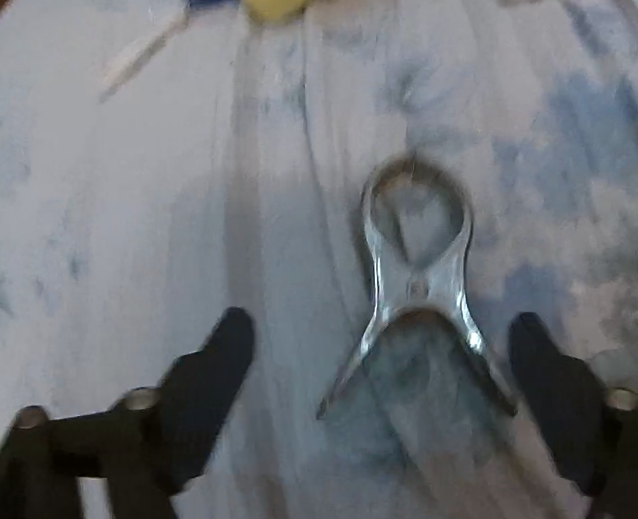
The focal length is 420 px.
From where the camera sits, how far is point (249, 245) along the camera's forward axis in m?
0.183

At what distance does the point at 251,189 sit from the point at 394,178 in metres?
0.067

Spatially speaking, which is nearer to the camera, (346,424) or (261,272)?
(346,424)

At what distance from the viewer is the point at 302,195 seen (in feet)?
0.613

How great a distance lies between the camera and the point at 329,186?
0.186 m

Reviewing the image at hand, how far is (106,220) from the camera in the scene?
20.3 cm

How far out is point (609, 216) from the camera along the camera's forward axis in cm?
15.7

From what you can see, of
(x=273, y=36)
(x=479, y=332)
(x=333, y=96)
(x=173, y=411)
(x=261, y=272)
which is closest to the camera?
(x=173, y=411)

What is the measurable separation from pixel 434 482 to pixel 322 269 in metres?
0.097

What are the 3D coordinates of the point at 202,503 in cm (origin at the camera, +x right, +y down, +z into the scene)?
(-5.2, 10.3, 14.9)

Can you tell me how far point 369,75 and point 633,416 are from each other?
197mm

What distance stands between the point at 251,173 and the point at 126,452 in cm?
14.9

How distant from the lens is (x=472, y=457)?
0.138 meters

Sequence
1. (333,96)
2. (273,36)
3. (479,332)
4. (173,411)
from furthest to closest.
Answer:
(273,36), (333,96), (479,332), (173,411)

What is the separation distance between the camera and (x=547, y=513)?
12.4cm

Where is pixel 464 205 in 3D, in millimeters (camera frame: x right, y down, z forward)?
(60, -22, 165)

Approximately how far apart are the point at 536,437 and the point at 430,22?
22.6 centimetres

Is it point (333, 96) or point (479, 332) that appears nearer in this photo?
point (479, 332)

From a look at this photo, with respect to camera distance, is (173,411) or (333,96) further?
(333,96)

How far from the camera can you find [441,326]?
157 mm

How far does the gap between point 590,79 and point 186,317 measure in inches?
9.63

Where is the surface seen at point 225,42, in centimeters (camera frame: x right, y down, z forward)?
(-6.3, -13.4, 23.4)

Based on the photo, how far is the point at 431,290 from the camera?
150 mm
